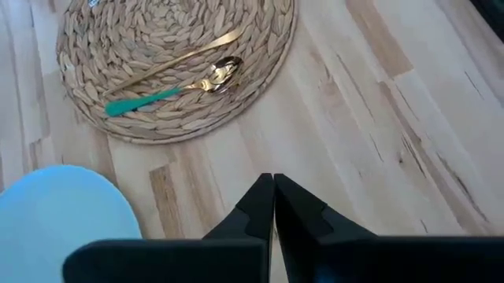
If this photo were rotated 90 degrees clockwise, would the green handle end up nearer the top or bottom?
(A) top (B) bottom
Answer: A
If the camera image were accidentally flipped horizontally twice, which side of the gripper would the green handle be on, left or right?
(A) right (B) left
Answer: B
